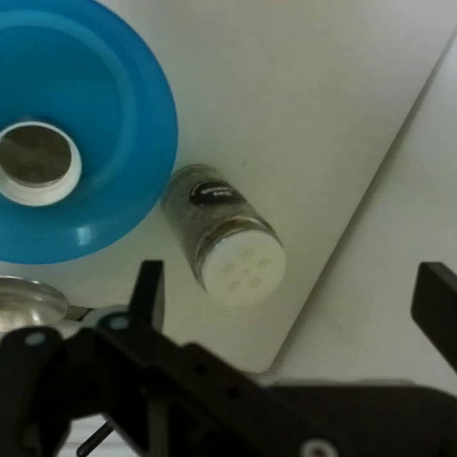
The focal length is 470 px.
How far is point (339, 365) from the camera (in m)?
0.335
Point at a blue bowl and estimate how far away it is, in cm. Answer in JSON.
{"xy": [56, 83], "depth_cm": 23.2}
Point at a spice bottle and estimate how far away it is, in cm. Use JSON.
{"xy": [209, 213], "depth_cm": 22.2}
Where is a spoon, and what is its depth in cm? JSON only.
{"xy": [9, 304], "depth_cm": 26.0}
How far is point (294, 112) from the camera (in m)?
0.281
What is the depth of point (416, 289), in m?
0.159
